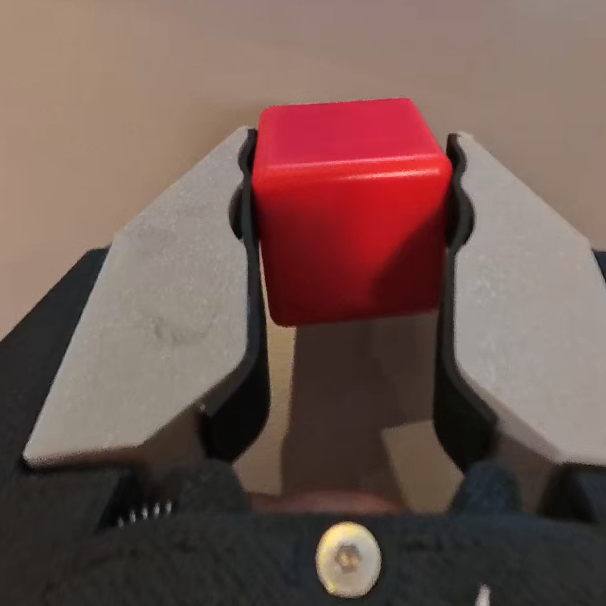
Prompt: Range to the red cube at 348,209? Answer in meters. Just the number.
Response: 0.108

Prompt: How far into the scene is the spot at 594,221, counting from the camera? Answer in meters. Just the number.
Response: 0.168

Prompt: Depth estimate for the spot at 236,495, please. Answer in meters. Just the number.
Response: 0.065

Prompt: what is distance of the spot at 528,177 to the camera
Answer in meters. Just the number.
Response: 0.177

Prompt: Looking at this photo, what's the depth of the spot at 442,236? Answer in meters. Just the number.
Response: 0.113

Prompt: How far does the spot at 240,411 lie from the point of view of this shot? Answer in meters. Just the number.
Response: 0.078

